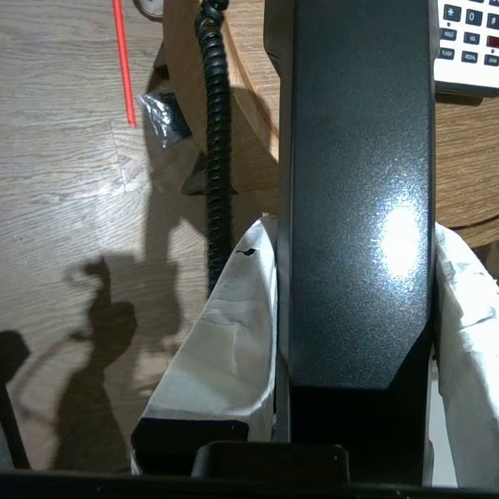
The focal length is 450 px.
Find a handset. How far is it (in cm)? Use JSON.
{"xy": [360, 208], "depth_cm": 9.7}
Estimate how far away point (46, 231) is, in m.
0.77
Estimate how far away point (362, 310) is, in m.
0.10
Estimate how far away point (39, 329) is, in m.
0.78
